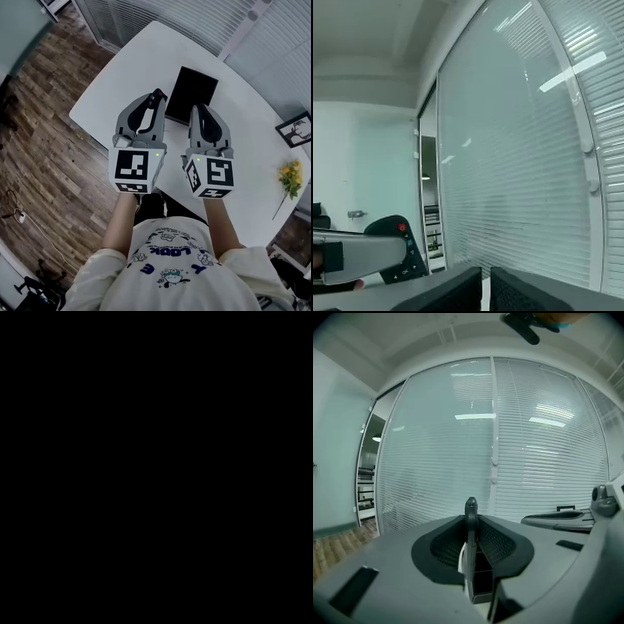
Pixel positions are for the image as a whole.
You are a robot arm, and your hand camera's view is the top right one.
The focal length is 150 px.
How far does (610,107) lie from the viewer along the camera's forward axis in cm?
30.2

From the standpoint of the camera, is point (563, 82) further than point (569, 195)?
Yes

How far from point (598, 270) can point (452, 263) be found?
101.9 centimetres

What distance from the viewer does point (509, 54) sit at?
654 mm

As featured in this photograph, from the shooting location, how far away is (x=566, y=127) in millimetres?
405

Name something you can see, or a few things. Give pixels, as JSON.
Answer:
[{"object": "remote", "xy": [410, 258]}]

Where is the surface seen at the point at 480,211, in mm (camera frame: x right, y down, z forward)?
(59, 279, 733)

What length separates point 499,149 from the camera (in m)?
0.657

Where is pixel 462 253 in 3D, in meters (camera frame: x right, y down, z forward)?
(-0.053, 0.631, 0.872)

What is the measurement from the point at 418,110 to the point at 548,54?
1986 millimetres

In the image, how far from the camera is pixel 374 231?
0.126 metres

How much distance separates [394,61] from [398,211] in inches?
93.17

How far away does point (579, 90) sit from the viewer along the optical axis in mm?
371

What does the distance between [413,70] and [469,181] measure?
2.542 m

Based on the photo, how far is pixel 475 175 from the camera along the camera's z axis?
2.628 ft

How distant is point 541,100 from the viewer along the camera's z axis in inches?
19.43

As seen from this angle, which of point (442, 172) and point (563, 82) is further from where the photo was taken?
point (442, 172)

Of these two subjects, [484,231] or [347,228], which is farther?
[347,228]
